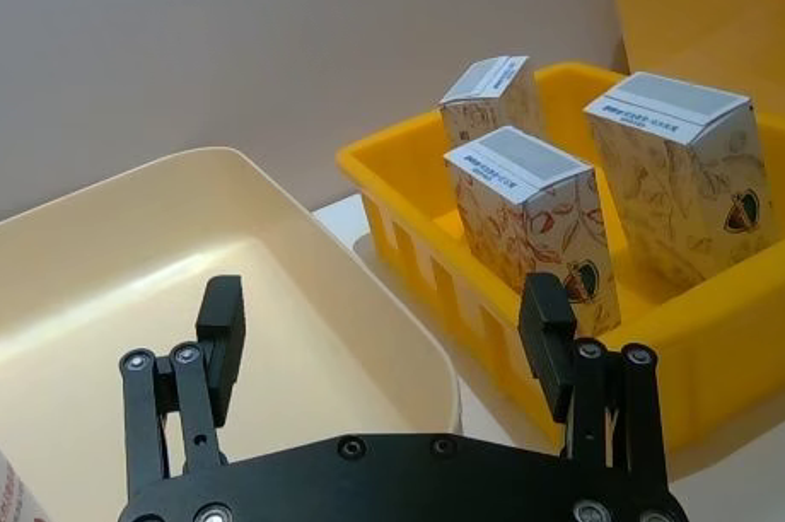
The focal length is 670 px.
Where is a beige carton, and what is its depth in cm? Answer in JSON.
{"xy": [678, 142], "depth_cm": 26.2}
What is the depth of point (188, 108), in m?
0.46
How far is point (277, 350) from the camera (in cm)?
36.6
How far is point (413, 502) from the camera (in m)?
0.12
